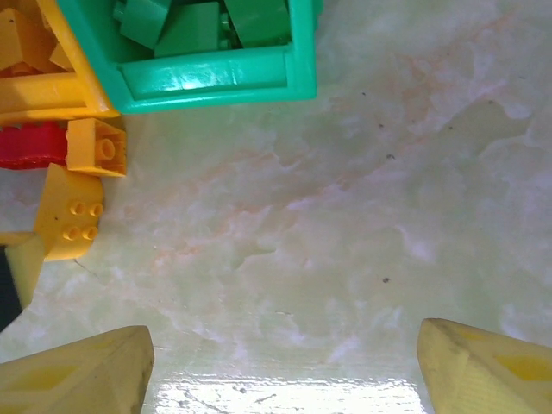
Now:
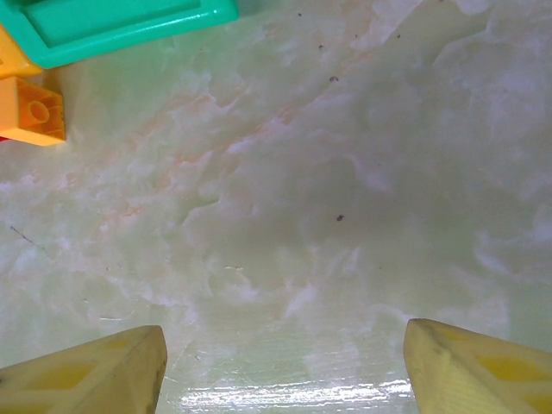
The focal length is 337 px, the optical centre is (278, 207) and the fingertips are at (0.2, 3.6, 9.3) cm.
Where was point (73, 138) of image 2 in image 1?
[134, 174]
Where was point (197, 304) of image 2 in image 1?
[246, 342]
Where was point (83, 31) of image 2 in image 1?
[171, 90]
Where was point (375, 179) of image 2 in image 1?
[420, 251]
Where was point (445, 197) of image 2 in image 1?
[479, 273]
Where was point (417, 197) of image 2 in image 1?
[456, 270]
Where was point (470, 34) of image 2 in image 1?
[512, 135]
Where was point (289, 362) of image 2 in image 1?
[329, 402]
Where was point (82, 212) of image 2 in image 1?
[138, 245]
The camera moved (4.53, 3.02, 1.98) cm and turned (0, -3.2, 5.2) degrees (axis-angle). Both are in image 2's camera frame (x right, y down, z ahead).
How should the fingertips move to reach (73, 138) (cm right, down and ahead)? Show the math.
In image 1: (134, 174)
Lens distortion: small
Without the rotation = (134, 174) rotated by (0, 3.2, -5.2) degrees = (153, 187)
Disparity in x = 153 − 73 = 80 px
Pixels from centre = 153 − 278 = -125 px
Depth = (focal length × move right − pixels from centre × move ahead) ÷ disparity = (337 × 4.53 − (-125) × 1.98) ÷ 80 = (1526.61 − (-247.5)) ÷ 80 = 1774.11 ÷ 80 = 22.2 cm
Right of the camera ≈ -13.7 cm
Down from the camera ≈ -4.6 cm
Offset = (right, down, depth) − fingertips = (-13.7, -4.6, 22.2) − (0.2, 3.6, 9.3) = (-13.9, -8.2, 12.9) cm
Would closing now pinch that exact spot? no
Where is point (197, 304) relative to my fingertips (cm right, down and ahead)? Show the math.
In image 1: (246, 342)
Lens distortion: small
Without the rotation = (246, 342) rotated by (0, 3.2, -5.2) degrees = (277, 343)
Disparity in x = 277 − 197 = 80 px
Pixels from centre = 277 − 278 = -1 px
Depth = (focal length × move right − pixels from centre × move ahead) ÷ disparity = (337 × 4.53 − (-1) × 1.98) ÷ 80 = (1526.61 − (-1.98)) ÷ 80 = 1528.59 ÷ 80 = 19.1 cm
Right of the camera = (x − centre x) × depth ÷ focal length = (197 − 278) × 19.1 ÷ 337 = -4.6 cm
Down from the camera = (y − centre y) × depth ÷ focal length = (304 − 207) × 19.1 ÷ 337 = 5.5 cm
Offset = (right, down, depth) − fingertips = (-4.6, 5.5, 19.1) − (0.2, 3.6, 9.3) = (-4.8, 1.9, 9.8) cm
Would closing now pinch that exact spot? no
